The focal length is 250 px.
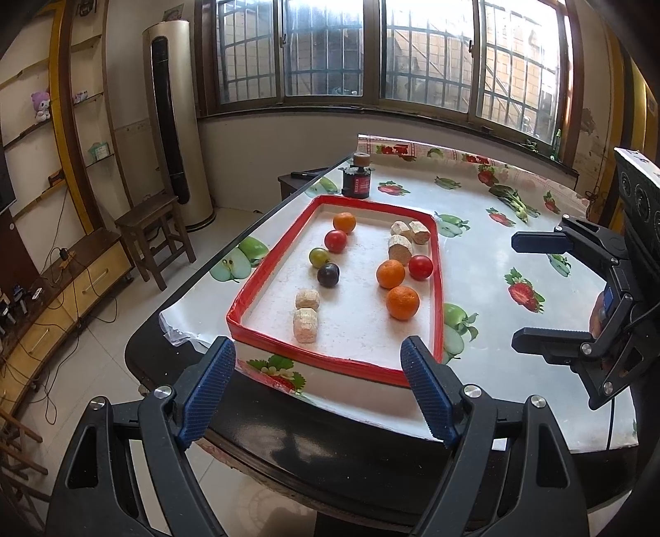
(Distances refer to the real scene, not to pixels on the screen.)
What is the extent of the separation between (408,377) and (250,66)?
2253 mm

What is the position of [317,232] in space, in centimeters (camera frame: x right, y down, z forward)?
(0.1, -6.0, 39.5)

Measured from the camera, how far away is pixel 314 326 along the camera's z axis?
9.24 inches

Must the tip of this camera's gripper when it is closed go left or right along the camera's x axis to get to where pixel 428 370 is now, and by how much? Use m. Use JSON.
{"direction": "right", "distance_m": 0.043}

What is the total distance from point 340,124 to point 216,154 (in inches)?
42.21

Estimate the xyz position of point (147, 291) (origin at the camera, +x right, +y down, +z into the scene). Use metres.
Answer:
(-1.080, 0.132, 1.353)

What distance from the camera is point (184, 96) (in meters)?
1.309

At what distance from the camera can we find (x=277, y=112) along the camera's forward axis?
57.77 inches

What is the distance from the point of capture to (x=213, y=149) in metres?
1.809

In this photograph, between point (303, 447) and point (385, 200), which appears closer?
point (303, 447)

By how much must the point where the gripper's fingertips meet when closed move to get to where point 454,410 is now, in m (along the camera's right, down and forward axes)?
(0.044, 0.009, -0.067)

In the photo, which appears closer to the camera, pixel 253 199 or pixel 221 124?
pixel 221 124

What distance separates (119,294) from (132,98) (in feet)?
4.768

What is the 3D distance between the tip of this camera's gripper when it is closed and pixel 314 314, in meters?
0.113

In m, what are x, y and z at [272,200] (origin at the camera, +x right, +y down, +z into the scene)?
(-0.358, -0.558, 1.953)

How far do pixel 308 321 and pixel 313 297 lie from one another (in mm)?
33

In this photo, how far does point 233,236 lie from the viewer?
1.822 m

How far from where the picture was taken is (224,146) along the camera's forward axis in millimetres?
1766

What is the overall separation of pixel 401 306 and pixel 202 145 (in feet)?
7.171

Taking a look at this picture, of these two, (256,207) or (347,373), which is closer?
(347,373)

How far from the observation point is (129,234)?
1.189 meters

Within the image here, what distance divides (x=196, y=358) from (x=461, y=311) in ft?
0.983

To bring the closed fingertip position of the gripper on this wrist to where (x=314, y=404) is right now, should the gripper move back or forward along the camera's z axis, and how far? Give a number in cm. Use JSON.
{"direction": "forward", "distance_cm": 4.0}

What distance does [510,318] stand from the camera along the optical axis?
253mm

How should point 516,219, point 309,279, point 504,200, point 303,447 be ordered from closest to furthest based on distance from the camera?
point 303,447 → point 309,279 → point 516,219 → point 504,200

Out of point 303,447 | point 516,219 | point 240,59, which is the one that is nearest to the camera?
point 303,447

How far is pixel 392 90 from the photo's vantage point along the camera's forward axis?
1.270 metres
